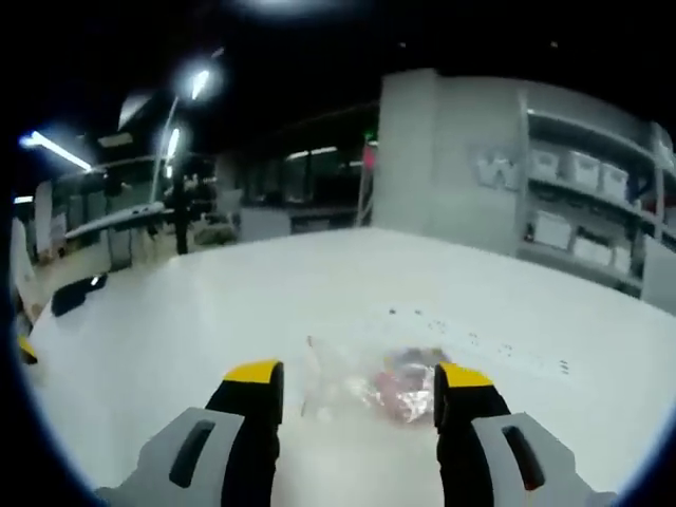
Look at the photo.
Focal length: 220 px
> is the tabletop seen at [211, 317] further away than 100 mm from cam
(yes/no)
yes
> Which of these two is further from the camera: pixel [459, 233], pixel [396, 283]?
pixel [459, 233]
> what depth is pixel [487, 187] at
approx. 2542 mm
